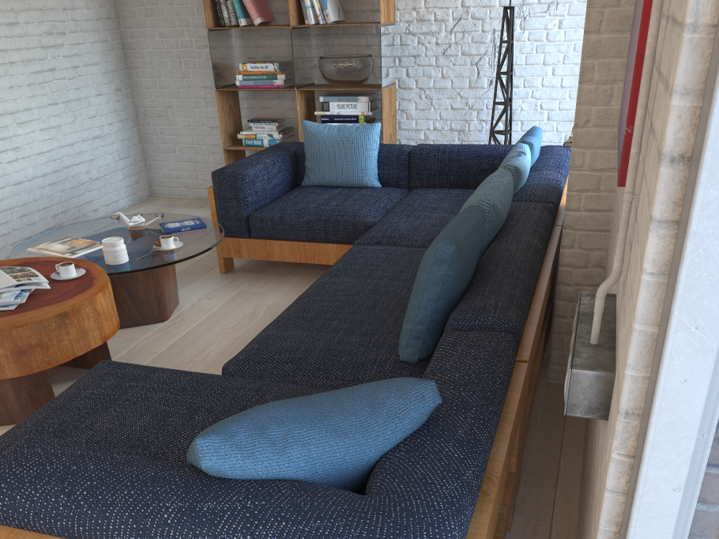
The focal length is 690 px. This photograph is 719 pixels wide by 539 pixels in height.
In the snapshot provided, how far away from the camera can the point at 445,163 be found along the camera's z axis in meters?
4.58

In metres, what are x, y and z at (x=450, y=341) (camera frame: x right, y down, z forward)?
(0.25, 0.20, 1.90)

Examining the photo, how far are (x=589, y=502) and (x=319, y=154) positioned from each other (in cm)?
351

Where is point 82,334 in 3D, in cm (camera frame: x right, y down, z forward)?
(-112, 26, 281)

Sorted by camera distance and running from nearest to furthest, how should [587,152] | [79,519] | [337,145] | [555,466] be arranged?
[79,519]
[555,466]
[587,152]
[337,145]

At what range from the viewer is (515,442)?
1912 mm

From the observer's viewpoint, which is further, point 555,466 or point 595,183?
point 595,183

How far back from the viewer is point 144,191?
6.44 meters

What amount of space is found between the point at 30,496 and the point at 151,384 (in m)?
0.86

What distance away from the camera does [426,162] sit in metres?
4.62

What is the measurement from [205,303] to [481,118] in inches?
104

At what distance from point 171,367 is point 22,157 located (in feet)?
8.71

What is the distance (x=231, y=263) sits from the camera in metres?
4.52

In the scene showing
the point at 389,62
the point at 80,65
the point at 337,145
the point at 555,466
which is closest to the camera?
the point at 555,466

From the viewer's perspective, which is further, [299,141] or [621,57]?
[299,141]

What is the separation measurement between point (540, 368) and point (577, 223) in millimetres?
581

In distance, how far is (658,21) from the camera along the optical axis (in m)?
1.13

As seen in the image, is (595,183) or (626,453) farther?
(595,183)

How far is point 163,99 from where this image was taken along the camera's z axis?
6219 mm

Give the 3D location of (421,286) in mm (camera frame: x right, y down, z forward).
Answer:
(194, 54, 2179)

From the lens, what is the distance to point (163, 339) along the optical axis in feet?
11.6

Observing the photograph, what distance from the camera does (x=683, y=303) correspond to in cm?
86

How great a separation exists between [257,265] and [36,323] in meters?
2.03
